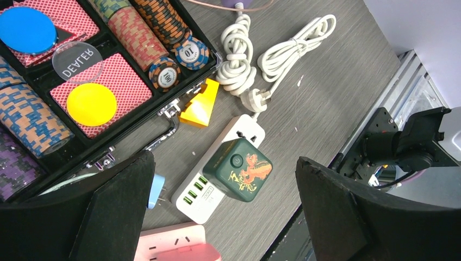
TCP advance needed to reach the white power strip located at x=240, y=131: 0.13 m
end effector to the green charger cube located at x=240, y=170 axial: 0.05 m
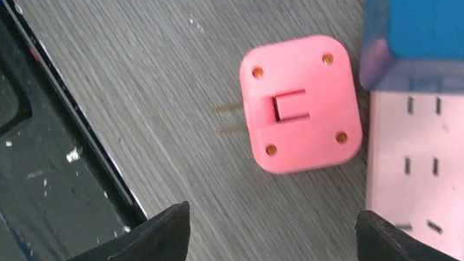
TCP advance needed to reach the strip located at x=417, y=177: 0.03 m
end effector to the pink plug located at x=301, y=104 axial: 0.06 m
